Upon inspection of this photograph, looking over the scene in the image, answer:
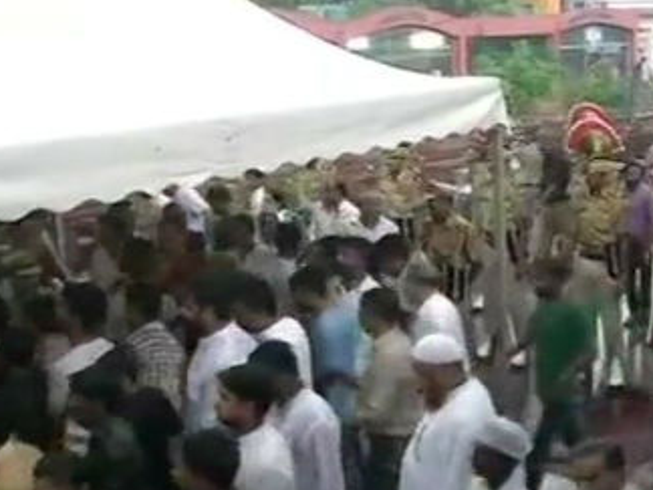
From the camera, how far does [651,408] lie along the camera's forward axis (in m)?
9.37

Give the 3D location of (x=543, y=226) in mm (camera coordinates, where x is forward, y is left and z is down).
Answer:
(10214, -1331, -112)

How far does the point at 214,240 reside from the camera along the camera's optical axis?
885 cm

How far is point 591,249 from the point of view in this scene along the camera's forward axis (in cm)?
995

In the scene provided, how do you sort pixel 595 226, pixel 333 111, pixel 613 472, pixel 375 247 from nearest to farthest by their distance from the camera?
1. pixel 613 472
2. pixel 333 111
3. pixel 375 247
4. pixel 595 226

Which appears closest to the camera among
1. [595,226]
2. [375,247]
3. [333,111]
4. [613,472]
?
[613,472]

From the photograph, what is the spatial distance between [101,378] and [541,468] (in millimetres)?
1756

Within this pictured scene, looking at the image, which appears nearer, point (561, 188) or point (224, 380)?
point (224, 380)

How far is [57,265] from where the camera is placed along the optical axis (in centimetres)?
885

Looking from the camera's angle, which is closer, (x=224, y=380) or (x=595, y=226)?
(x=224, y=380)

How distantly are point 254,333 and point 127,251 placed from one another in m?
1.50

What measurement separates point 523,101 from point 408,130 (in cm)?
747

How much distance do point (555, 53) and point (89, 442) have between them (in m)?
11.7

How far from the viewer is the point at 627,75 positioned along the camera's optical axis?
51.6 feet

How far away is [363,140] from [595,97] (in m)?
8.77

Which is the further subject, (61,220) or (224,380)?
(61,220)

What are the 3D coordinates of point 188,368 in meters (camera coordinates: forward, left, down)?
(6.51, 0.55, 0.49)

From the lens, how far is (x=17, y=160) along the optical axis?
5698mm

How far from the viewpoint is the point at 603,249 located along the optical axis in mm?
10208

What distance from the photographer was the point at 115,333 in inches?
271

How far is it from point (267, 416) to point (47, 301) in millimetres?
1721

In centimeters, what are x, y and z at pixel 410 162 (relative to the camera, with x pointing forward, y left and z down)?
(1220, -62, -61)

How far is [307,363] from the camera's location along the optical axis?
6481mm
